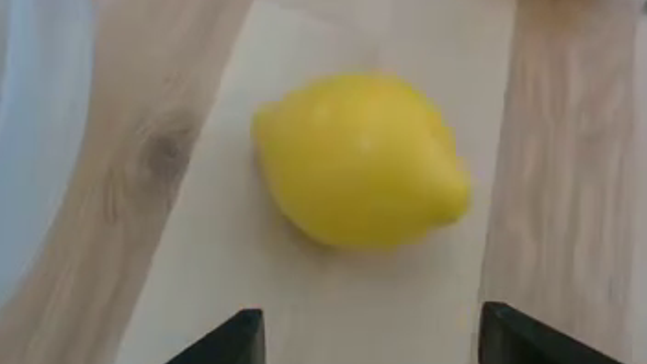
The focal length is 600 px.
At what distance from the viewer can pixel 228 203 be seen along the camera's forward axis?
0.164 meters

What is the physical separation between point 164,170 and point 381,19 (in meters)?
0.090

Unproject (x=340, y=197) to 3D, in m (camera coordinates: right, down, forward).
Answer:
(0.004, 0.004, 0.145)

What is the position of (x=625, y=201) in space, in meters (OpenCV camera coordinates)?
(0.097, 0.006, 0.191)

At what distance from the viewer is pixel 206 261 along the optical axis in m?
0.156

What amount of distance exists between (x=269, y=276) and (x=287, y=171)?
29mm

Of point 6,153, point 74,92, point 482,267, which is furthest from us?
point 482,267

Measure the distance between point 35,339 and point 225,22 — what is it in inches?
4.29

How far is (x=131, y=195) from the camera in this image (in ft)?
0.524

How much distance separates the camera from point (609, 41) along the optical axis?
0.726ft

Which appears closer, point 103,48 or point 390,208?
point 390,208

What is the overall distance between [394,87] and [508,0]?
0.316 ft

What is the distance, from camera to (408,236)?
150 mm

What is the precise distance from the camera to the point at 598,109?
8.11 inches

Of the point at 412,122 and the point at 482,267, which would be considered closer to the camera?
the point at 412,122

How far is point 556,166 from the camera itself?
7.55 inches

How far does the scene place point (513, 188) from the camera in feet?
0.607

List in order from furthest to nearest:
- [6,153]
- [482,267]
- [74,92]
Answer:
[482,267]
[6,153]
[74,92]

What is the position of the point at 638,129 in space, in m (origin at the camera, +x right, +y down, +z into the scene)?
(0.108, -0.018, 0.206)

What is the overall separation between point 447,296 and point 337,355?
0.118ft

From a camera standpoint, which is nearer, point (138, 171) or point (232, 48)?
point (138, 171)

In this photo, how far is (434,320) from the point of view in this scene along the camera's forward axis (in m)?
0.160

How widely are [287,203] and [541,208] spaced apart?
0.270 ft
